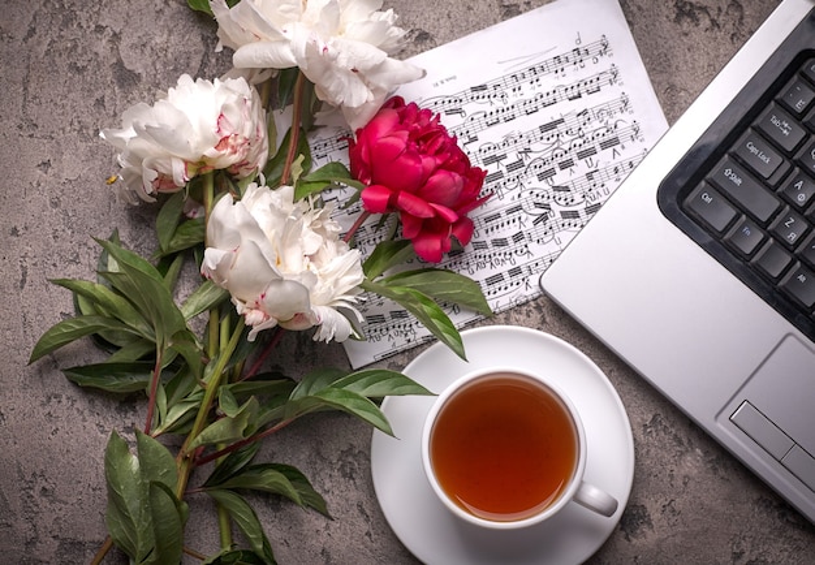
* **point-to-point distance the ctrl key at <711, 207>–the keyboard key at <745, 190>:** 0.8 in.
* **Distance (the point at <25, 417>, the white teacup at <508, 451>):** 11.0 in.
* **the point at <50, 393> camera depth:** 31.3 in.
* **the point at <50, 393> distance from the point at <63, 129>:** 6.0 in.
